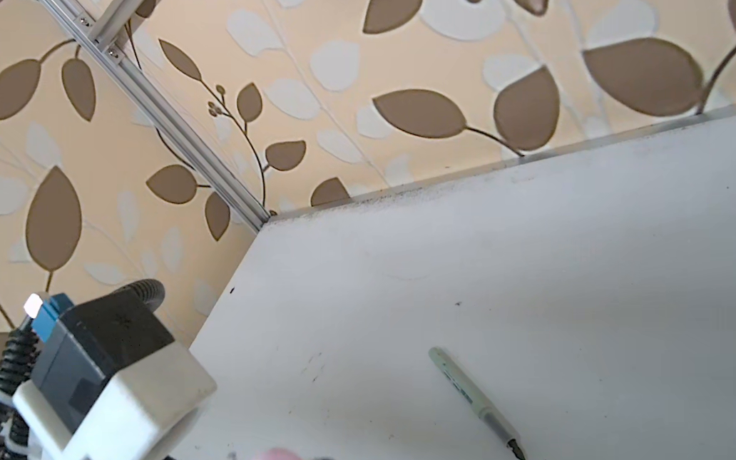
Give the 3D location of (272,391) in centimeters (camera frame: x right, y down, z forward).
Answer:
(-11.5, 17.7, 55.3)

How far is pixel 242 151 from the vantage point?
781mm

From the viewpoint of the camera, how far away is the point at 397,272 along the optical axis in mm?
565

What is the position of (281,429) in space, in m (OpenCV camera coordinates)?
(-0.094, 0.197, 0.501)

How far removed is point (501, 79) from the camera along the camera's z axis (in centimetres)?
54.3

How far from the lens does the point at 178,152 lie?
847 millimetres

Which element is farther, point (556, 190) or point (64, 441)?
point (556, 190)

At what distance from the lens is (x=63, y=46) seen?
0.716 m

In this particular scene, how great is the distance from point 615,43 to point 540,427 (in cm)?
32.2

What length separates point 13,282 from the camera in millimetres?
624

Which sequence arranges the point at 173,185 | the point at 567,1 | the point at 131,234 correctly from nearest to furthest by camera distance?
the point at 567,1 < the point at 131,234 < the point at 173,185

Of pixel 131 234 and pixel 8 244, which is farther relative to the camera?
pixel 131 234

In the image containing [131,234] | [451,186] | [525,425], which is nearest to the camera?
[525,425]

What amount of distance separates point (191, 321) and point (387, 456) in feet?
1.830

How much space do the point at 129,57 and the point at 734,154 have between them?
0.753 metres

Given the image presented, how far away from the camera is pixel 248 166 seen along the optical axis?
0.804 metres

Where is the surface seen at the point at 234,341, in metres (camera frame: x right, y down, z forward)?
(-0.196, 0.151, 0.670)

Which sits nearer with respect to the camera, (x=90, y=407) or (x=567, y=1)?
(x=90, y=407)

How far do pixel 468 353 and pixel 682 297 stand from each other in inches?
5.94

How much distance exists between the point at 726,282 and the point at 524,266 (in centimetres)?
13.7

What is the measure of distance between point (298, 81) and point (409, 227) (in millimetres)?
233

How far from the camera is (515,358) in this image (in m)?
0.415

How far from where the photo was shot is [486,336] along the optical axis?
0.444 metres
